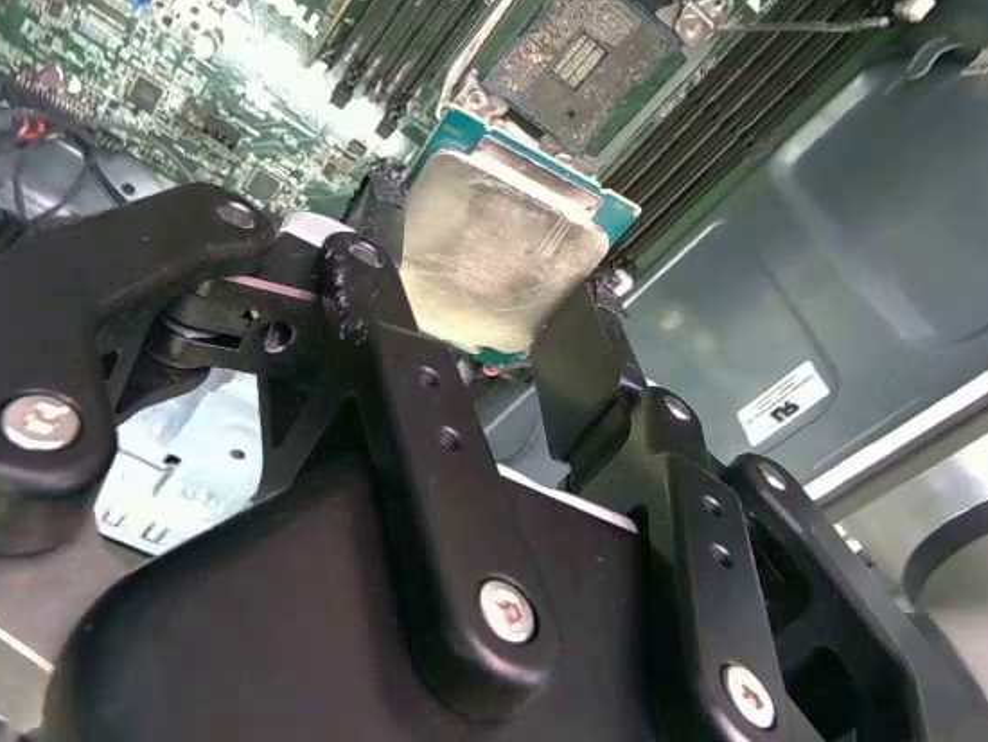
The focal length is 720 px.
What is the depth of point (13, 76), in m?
0.28
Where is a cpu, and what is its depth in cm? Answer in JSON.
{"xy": [503, 248], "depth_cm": 14.5}
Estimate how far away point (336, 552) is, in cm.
6.7
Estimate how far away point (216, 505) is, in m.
0.31
